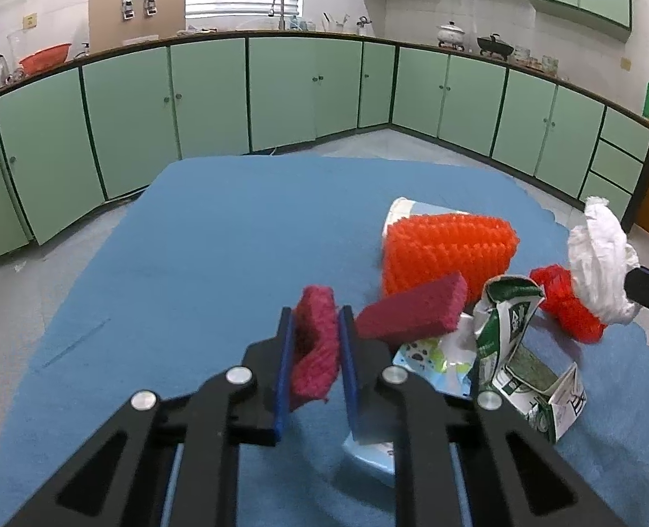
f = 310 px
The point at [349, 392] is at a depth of 3.2 inches.
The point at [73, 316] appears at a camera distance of 8.0 inches.
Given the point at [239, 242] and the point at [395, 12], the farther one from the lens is the point at [395, 12].
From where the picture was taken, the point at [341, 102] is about 77.7 inches away.
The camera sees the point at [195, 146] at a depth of 57.3 inches.
